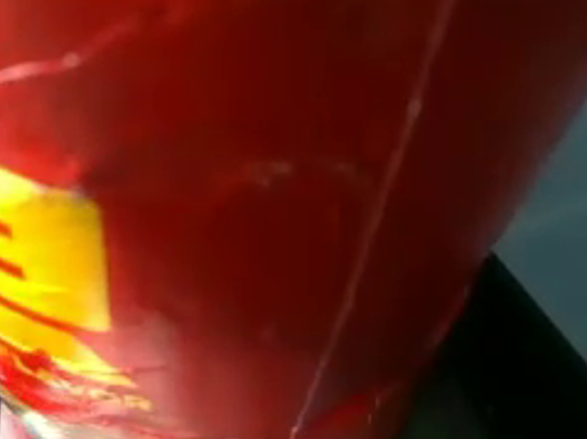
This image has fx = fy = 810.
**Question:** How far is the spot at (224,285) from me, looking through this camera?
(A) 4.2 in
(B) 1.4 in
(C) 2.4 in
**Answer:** C

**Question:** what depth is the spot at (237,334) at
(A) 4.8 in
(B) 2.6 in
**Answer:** B

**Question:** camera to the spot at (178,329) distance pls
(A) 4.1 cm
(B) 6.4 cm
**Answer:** B

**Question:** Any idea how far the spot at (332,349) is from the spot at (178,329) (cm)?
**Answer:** 1.5 cm

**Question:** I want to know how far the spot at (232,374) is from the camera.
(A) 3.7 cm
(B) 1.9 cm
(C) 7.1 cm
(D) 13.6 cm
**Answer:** C

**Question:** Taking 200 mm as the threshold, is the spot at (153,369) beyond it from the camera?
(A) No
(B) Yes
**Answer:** A

